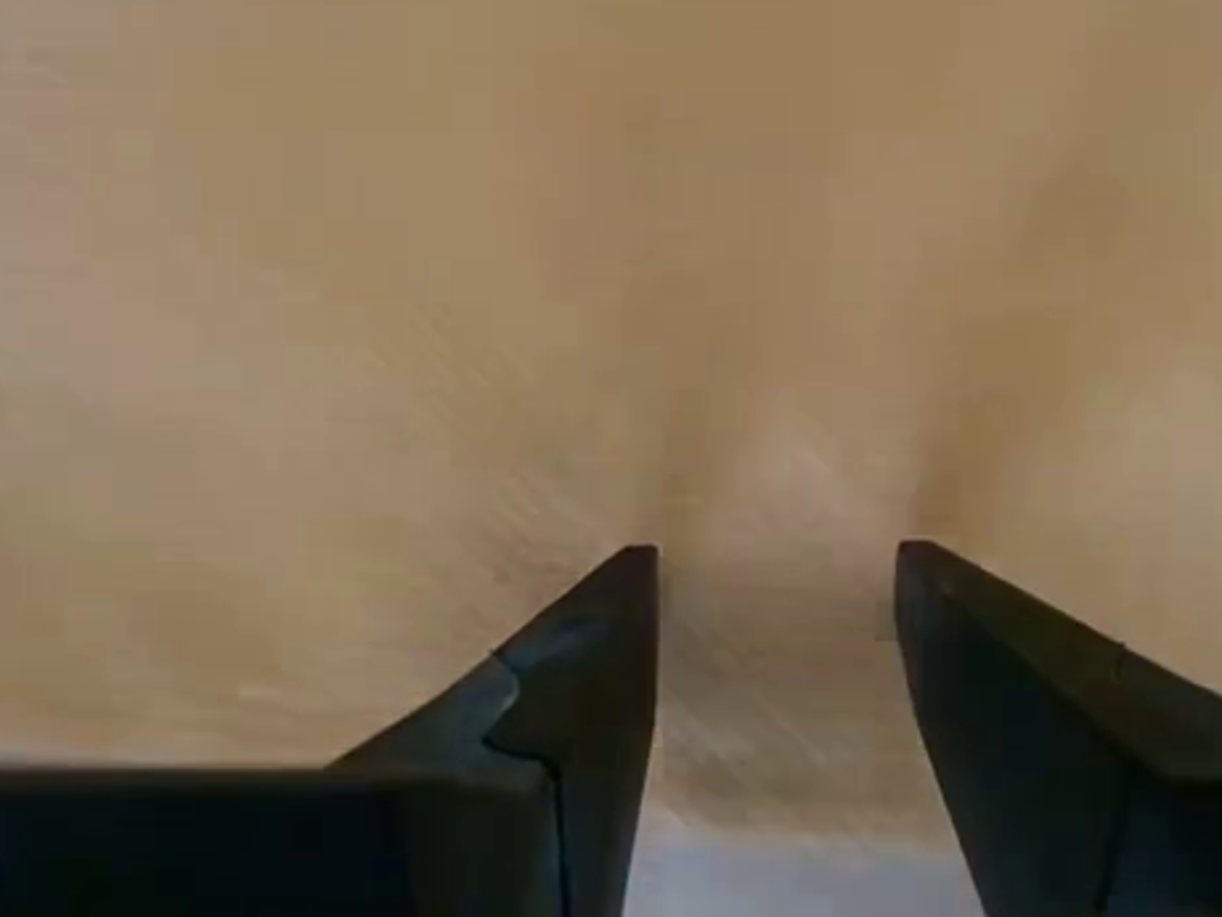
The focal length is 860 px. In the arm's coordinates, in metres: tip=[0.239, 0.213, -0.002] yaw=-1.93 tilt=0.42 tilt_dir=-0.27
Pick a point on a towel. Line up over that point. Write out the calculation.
Towel: pixel (780, 481)
Where the gripper would land: (780, 581)
Offset right in the image ≈ 0.000 m
Offset up in the image ≈ 0.014 m
Image right, in the arm's axes = (cos(yaw), sin(yaw)) = (cos(-1.93), sin(-1.93)) = (-0.352, -0.936)
Image up, in the arm's axes = (-sin(yaw), cos(yaw)) = (0.936, -0.352)
Move = offset right × image right + offset up × image up = 0.000 × (-0.352, -0.936) + 0.014 × (0.936, -0.352) = (0.013, -0.005) m
Target = tip + move = (0.239, 0.213) + (0.013, -0.005) = (0.252, 0.208) m
Distance to move = √(0.013² + (-0.005)²) = 0.014 m
Lined up before the move (within 0.02 m)? 0.014 < 0.02, so yes
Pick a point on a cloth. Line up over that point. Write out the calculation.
Cloth: pixel (770, 587)
Where the gripper would land: (780, 581)
Offset right in the image ≈ -0.001 m
Offset up in the image ≈ 0.000 m
Image right, in the arm's axes = (cos(yaw), sin(yaw)) = (cos(-1.93), sin(-1.93)) = (-0.352, -0.936)
Image up, in the arm's axes = (-sin(yaw), cos(yaw)) = (0.936, -0.352)
Move = offset right × image right + offset up × image up = -0.001 × (-0.352, -0.936) + 0.000 × (0.936, -0.352) = (0.000, 0.001) m
Target = tip + move = (0.239, 0.213) + (0.000, 0.001) = (0.239, 0.214) m
Distance to move = √(0.000² + 0.001²) = 0.001 m
Lined up before the move (within 0.02 m)? 0.001 < 0.02, so yes
